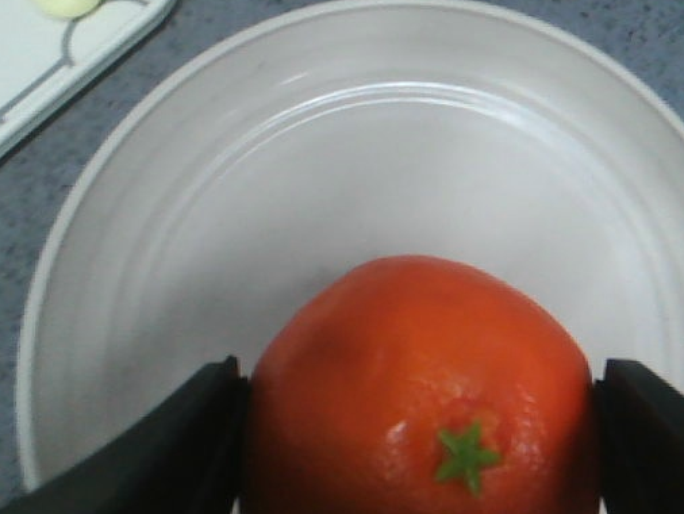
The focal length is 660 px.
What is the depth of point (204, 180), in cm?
19.4
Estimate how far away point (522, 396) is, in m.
0.099
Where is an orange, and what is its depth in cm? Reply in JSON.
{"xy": [422, 455], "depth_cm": 9.2}
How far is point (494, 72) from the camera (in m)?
0.207
